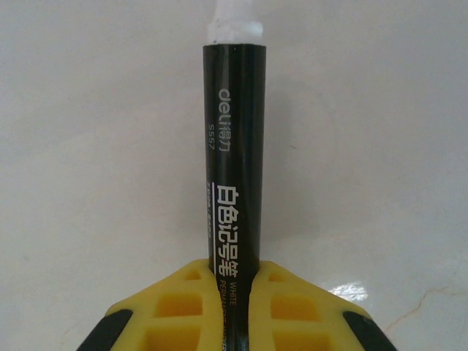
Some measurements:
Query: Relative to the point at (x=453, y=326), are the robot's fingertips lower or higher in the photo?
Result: higher
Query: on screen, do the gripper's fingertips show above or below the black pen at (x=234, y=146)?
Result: below
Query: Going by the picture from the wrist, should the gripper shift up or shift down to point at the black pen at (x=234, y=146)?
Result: up
